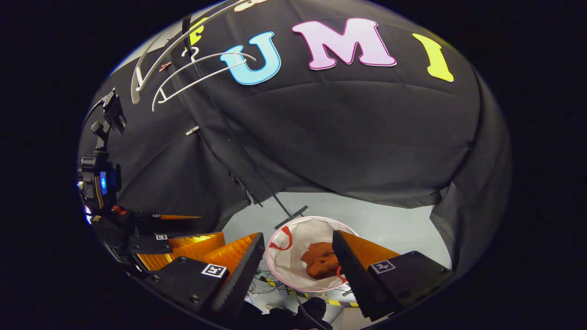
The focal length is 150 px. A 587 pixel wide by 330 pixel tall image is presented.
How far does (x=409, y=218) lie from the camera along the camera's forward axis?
2.506ft

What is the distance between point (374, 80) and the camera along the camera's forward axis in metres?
0.390

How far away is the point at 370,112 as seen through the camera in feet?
1.683

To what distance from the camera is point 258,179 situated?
1.184 meters

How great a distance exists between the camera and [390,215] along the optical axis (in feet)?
2.783

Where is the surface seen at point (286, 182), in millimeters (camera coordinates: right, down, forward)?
(-59, 127, 1163)

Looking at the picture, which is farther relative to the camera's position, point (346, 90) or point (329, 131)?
point (329, 131)

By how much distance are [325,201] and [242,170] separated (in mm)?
710

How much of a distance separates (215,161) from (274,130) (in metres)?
0.571

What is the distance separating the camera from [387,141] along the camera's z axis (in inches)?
22.90

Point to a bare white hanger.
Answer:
(192, 75)

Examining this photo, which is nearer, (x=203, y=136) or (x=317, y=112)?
(x=317, y=112)

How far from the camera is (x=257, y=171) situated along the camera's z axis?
76.7 centimetres

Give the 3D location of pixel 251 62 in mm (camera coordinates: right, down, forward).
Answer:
(-188, -537, 465)

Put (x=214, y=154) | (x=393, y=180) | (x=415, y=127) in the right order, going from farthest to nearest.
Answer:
1. (x=214, y=154)
2. (x=393, y=180)
3. (x=415, y=127)

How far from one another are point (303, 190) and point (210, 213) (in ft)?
2.692

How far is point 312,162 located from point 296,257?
24.03 inches

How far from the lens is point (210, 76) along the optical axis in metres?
0.318

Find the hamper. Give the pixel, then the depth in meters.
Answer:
[293,256], 0.587 meters
